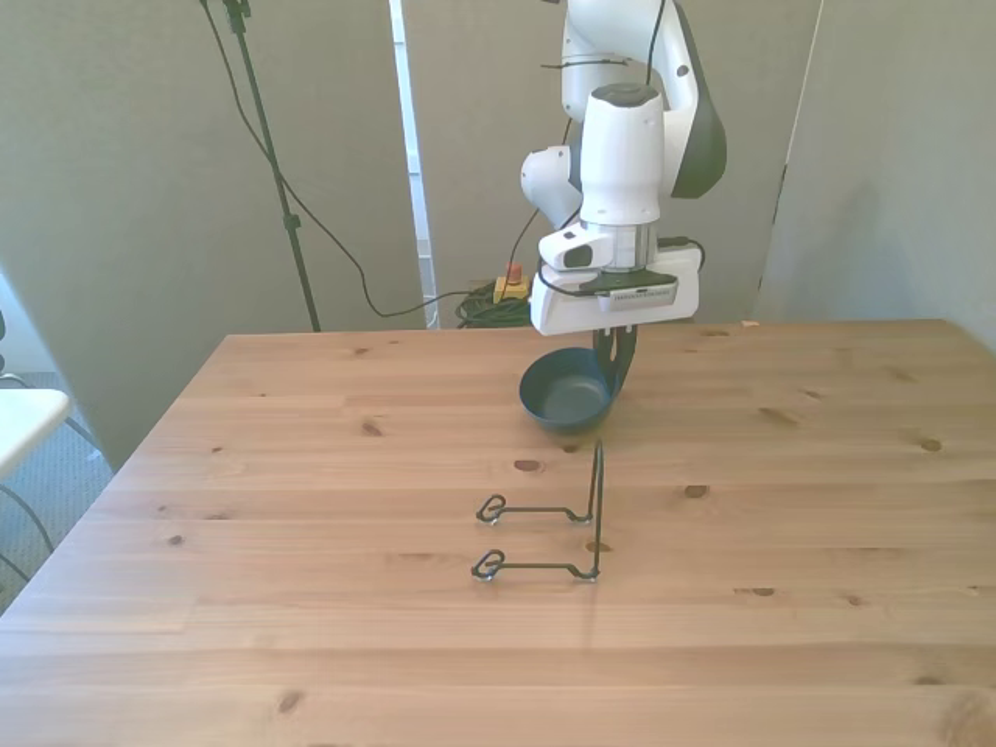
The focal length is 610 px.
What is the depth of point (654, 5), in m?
0.729
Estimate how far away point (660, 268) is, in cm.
69.0
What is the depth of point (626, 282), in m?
0.693
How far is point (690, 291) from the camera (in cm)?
71.1
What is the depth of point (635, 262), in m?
0.653
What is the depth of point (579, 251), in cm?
64.7
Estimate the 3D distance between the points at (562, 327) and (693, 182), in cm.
22.0
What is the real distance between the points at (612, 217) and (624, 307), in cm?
11.3
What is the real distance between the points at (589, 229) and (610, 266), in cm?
4.6
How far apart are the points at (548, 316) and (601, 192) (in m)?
0.144
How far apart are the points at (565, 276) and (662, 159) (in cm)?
15.2
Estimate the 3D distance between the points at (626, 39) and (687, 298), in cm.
33.5
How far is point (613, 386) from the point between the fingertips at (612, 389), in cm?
1.6
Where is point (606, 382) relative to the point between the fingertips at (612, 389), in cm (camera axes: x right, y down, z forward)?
-1.1, -1.0, -1.7
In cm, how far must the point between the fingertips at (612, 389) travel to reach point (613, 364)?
4.2
